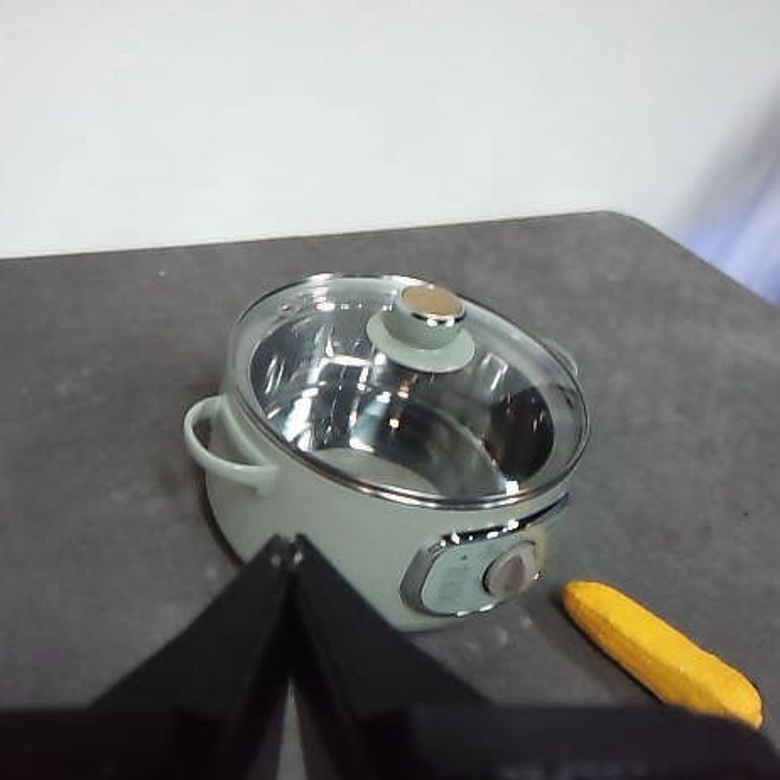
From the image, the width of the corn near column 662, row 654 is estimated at 44 mm.
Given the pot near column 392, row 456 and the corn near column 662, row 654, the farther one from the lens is the pot.
